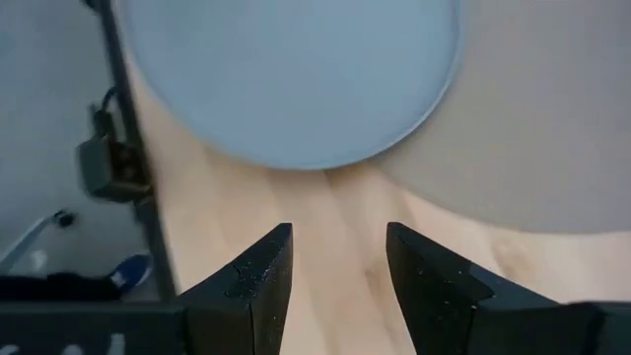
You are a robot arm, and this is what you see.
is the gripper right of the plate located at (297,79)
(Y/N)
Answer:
Y
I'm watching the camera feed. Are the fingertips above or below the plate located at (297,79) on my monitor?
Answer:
below
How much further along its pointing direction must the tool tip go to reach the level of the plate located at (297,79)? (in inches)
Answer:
7.6 in
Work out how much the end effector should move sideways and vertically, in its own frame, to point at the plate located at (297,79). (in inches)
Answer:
1.0 in left; 1.6 in up
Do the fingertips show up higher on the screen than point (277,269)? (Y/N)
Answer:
Y
